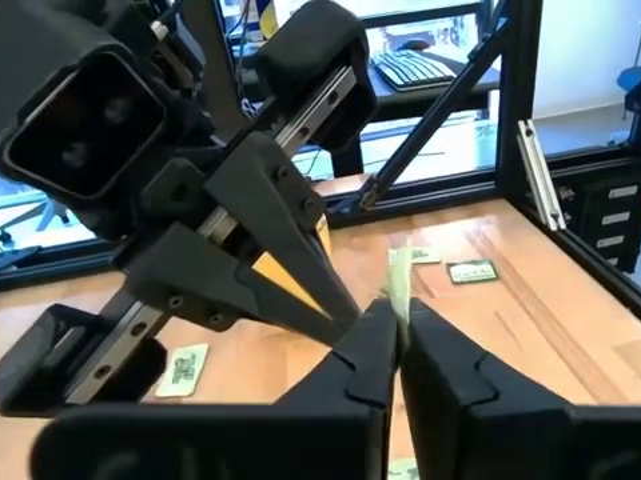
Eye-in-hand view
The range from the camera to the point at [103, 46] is 13.1 cm.
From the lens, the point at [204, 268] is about 15.4 cm away.
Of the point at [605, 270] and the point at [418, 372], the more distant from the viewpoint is the point at [605, 270].
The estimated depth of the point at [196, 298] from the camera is 16.9 cm.
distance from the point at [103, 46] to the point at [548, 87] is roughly 362.2 cm
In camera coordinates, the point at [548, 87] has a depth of 309.8 cm.
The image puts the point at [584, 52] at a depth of 298.3 cm.
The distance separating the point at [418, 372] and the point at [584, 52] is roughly 373.7 cm.
